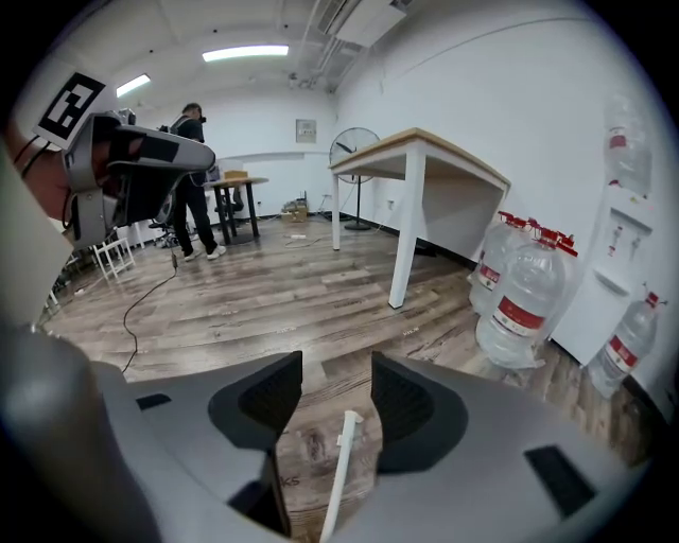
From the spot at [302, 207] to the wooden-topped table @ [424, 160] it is 3.2 m.
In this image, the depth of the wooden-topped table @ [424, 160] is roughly 0.5 m.
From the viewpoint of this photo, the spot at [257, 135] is 2.4 m away.
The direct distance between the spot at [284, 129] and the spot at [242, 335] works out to 3.9 m.
